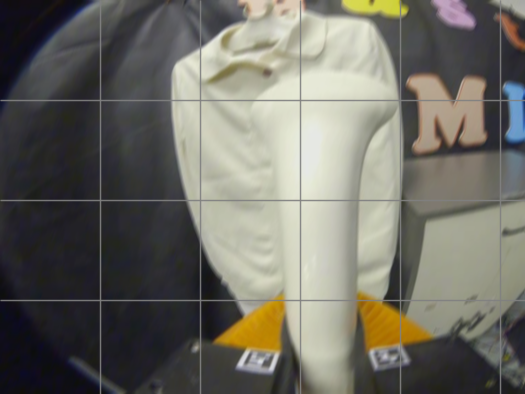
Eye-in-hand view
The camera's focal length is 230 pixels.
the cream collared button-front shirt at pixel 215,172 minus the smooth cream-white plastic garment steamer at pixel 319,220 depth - 12.2 inches.
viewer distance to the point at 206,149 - 15.3 inches.
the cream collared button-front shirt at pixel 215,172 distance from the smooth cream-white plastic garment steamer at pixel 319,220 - 13.1 inches.
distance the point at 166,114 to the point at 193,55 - 9.6 inches.
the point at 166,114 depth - 21.9 inches.
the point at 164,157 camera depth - 22.2 inches.
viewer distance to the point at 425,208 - 11.5 inches.
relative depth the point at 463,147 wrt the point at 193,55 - 7.6 inches.
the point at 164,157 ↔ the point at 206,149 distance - 9.6 inches.
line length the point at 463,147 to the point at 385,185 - 22.7 inches.
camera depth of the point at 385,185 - 12.3 inches.
